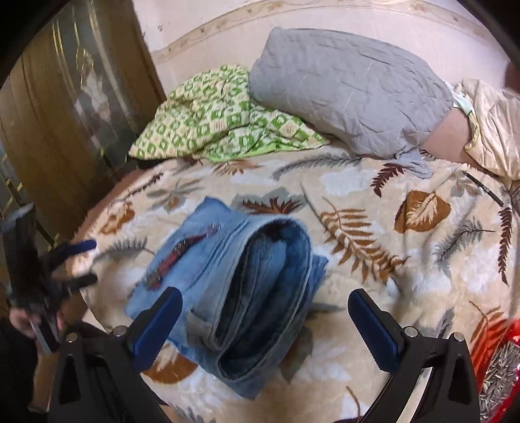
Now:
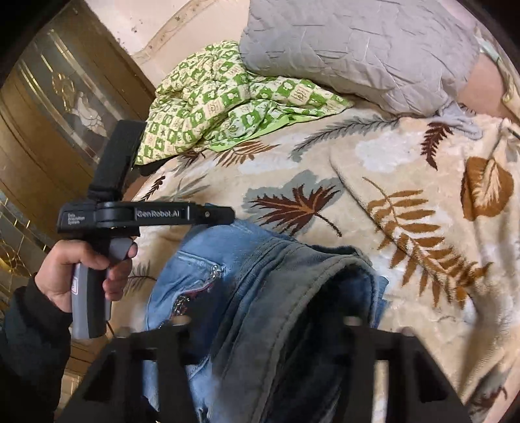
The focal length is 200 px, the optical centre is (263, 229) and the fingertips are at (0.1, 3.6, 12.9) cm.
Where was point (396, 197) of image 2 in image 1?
[343, 212]
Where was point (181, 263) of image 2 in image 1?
[186, 225]
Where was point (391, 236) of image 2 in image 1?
[334, 235]
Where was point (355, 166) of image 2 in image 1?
[318, 189]
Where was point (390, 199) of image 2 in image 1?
[338, 213]
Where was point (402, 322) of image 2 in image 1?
[338, 288]
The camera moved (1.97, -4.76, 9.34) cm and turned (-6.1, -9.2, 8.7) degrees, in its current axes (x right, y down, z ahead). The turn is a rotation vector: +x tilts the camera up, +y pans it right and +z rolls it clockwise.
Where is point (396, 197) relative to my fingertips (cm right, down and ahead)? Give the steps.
In image 1: (343, 212)
Lens distortion: too large to triangulate
Depth: about 19.8 cm
Right of the camera: about 15.8 cm
Down from the camera: about -3.8 cm
From the fingertips = (right, down, depth) - fingertips = (15.8, -3.8, 19.8) - (0.1, 3.6, 12.9) = (15.7, -7.4, 6.9) cm
Between the fingers? no
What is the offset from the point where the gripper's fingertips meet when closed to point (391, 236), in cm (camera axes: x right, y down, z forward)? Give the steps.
In image 1: (334, 235)
Lens distortion: large, but it mostly cancels out here
With the camera's turn undone = (334, 235) rotated by (6.1, 9.2, -8.7) degrees = (372, 199)
Disparity in y = 199 - 236 = -37 px
Pixels from centre = 199 - 229 = -30 px
Depth = (focal length * move down - pixels from centre * move ahead) / disparity = (200 * (-4.76) - (-30) * 9.34) / (-37) = (-952 - (-280.2)) / (-37) = -671.8 / (-37) = 18.2 cm
Right of the camera: about 13.6 cm
Down from the camera: about 0.7 cm
From the fingertips = (right, down, depth) - fingertips = (13.6, 0.7, 18.2) - (0.1, 3.6, 12.9) = (13.5, -2.9, 5.3) cm
Between the fingers? no
